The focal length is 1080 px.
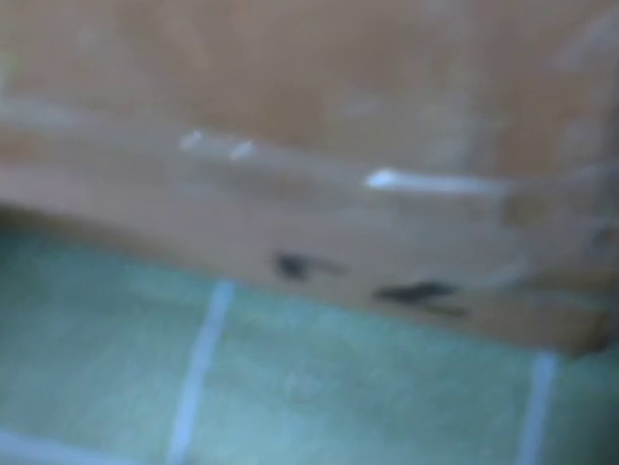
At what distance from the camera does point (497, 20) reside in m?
0.078

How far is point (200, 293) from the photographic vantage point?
16.9 cm

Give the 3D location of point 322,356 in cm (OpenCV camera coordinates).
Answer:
(0.2, 1.9, 16.2)

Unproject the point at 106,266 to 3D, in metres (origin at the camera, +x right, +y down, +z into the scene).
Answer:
(-0.032, 0.005, 0.173)

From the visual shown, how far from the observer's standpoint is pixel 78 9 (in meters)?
0.095

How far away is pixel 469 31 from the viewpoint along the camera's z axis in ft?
0.263

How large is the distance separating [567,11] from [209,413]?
0.103 m

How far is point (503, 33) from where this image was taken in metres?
0.079

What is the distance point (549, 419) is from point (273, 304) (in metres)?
0.045

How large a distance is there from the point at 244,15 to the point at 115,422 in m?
0.093

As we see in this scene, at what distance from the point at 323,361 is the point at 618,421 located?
0.142 feet

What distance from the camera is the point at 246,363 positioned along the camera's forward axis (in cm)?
16.4

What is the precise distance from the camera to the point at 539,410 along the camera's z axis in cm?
15.4

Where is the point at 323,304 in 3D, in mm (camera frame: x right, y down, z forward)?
(2, 11, 161)

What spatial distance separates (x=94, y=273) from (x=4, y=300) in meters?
0.015

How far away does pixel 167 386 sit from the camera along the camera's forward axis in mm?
165

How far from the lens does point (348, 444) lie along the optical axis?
0.157 m
